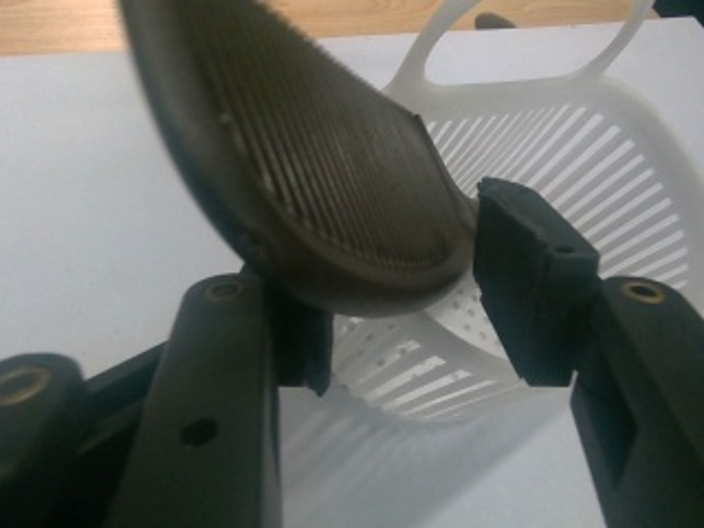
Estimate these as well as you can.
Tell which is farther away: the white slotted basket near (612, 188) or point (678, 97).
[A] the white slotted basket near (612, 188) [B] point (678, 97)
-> B
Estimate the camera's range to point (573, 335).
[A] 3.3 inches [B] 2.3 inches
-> A
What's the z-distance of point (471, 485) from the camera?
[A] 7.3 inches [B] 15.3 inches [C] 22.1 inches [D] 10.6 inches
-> A
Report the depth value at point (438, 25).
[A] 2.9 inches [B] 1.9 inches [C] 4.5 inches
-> C
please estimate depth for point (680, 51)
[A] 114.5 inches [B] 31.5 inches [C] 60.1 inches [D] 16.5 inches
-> D
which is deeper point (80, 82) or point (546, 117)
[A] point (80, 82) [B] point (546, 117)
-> A
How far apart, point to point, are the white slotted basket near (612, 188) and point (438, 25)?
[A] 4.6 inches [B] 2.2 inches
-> A
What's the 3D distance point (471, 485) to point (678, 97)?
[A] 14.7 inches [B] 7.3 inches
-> A
